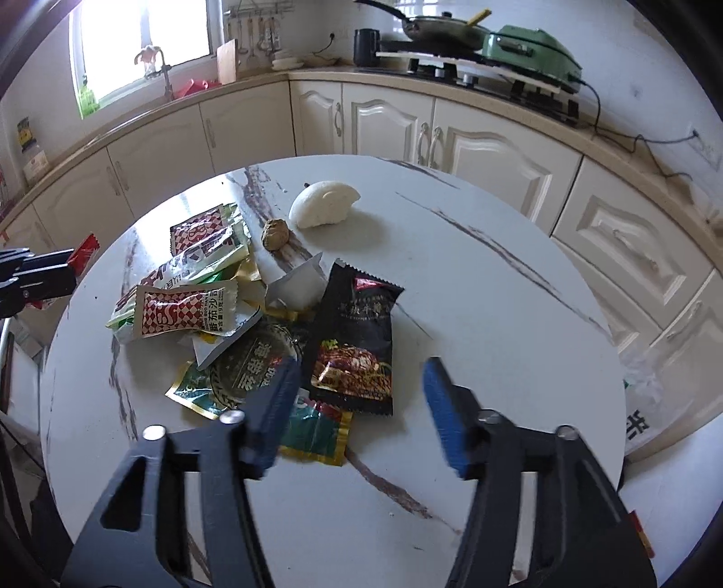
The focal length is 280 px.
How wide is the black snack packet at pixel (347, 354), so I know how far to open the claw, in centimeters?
4.8
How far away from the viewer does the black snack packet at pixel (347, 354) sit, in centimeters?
15.5
